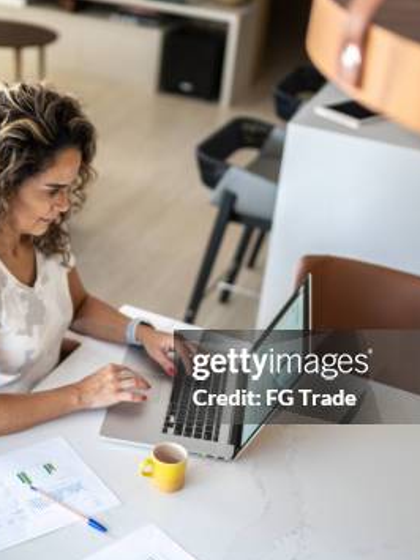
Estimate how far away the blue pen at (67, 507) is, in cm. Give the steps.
Edges: (31, 484), (107, 532)
True size across the view ≈ 15.5 cm
Size in the image = sqrt((107 - 31)^2 + (532 - 484)^2) = 90 px
Focal length ≈ 860 px
Depth = focal length * true size / size in the image = 860 * 15.5 / 90 = 148.1 cm
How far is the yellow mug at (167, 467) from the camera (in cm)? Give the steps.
Edges: (167, 442), (167, 492)
True size across the view ≈ 9.3 cm
Size in the image = 492 - 442 = 50 px
Depth = focal length * true size / size in the image = 860 * 9.3 / 50 = 160.0 cm
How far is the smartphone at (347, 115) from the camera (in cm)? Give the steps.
Edges: (314, 109), (379, 116)
True size across the view ≈ 22.3 cm
Size in the image = sqrt((379 - 314)^2 + (116 - 109)^2) = 65 px
Depth = focal length * true size / size in the image = 860 * 22.3 / 65 = 295.0 cm
